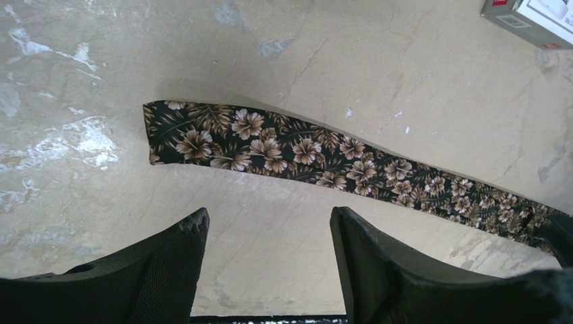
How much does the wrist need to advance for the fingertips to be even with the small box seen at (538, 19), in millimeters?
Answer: 178 millimeters more.
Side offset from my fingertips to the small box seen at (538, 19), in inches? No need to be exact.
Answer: Just about 9 inches to the right.
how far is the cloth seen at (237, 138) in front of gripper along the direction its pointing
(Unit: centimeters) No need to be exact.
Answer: 7 centimeters or so.
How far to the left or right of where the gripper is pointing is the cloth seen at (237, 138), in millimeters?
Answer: 30 millimeters to the left, roughly.
